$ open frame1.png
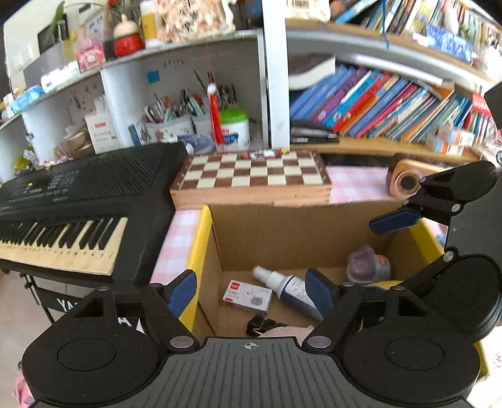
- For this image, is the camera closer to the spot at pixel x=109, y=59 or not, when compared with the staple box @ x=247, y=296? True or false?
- false
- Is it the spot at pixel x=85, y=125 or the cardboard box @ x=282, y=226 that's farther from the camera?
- The spot at pixel x=85, y=125 is deeper.
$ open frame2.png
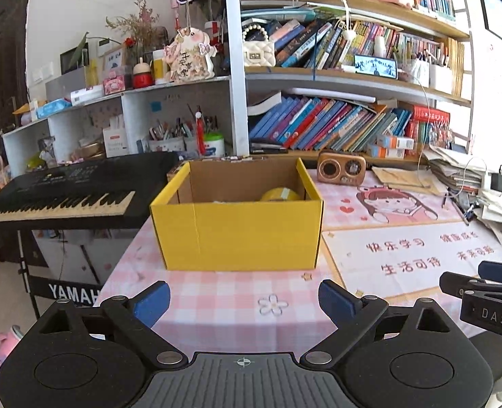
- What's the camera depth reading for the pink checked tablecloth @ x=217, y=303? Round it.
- The pink checked tablecloth @ x=217, y=303 sits about 32 cm away.
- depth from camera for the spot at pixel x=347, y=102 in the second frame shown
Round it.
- It's about 80 cm away.
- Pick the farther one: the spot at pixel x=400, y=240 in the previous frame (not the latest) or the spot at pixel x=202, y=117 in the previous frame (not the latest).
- I'd go with the spot at pixel x=202, y=117 in the previous frame (not the latest).
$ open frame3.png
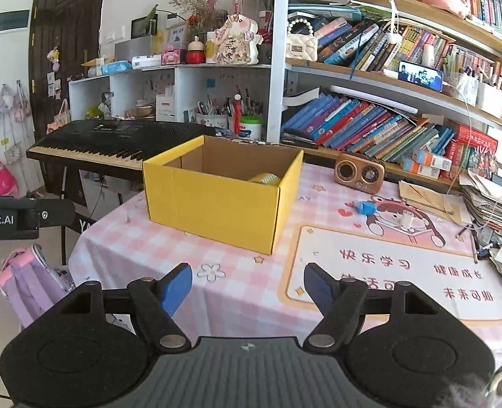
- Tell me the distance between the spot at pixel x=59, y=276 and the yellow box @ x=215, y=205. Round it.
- 90 cm or so.
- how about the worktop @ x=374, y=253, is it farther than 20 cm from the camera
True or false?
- true
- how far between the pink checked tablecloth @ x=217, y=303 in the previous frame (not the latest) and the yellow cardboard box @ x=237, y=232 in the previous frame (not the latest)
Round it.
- The distance is about 10 cm.
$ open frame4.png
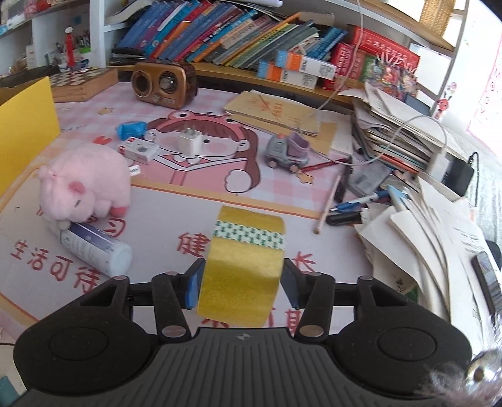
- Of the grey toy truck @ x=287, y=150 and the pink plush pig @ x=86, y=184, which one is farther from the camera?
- Farther: the grey toy truck
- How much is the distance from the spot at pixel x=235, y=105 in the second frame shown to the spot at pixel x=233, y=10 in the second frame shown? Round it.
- Best guess: 31 cm.
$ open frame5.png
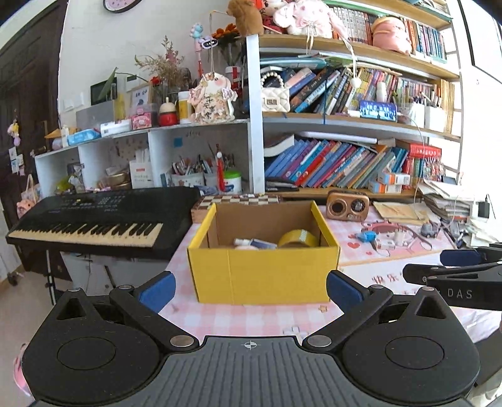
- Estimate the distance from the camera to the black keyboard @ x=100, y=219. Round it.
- I'd estimate 68 cm.
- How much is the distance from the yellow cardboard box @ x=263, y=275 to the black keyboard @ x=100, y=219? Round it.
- The distance is about 63 cm.
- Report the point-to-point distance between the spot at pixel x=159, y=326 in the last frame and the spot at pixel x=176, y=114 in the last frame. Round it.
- roughly 87 cm
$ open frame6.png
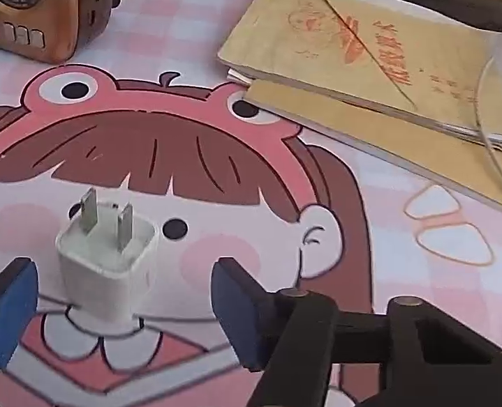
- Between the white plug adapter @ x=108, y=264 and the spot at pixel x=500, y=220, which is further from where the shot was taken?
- It would be the spot at pixel x=500, y=220.
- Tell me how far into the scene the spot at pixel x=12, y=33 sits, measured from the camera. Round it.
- Its depth is about 24 cm.
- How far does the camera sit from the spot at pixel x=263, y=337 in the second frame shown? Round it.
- The depth is 29 cm.
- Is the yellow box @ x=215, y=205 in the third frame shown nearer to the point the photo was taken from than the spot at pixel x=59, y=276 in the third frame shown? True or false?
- true
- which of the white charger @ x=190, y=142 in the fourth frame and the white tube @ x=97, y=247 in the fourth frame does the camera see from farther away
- The white charger is further away.
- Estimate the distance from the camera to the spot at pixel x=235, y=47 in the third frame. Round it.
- Looks like 70 cm.
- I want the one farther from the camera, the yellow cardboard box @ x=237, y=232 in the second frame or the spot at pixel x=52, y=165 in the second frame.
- The more distant is the spot at pixel x=52, y=165 in the second frame.
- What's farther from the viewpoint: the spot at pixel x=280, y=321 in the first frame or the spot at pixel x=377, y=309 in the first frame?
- The spot at pixel x=280, y=321 in the first frame is deeper.
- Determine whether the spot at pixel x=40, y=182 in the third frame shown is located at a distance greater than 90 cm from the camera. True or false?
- true
